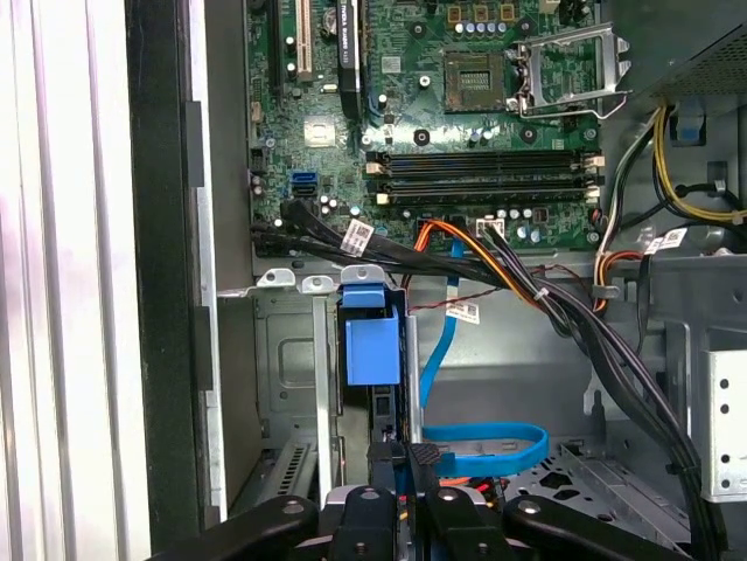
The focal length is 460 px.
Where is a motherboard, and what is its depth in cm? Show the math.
Position in the image: (385, 122)
Edge pixels: (249, 125), (598, 125)
Apparent span = 598 - 249 = 349 px
Real span ~ 24.6 cm
Depth = focal length * real span / apparent span = 460 * 24.6 / 349 = 32.4 cm
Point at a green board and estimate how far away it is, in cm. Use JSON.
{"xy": [405, 53], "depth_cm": 32.4}
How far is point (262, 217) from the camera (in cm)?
31.6
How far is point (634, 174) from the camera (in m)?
0.334
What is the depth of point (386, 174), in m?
0.316
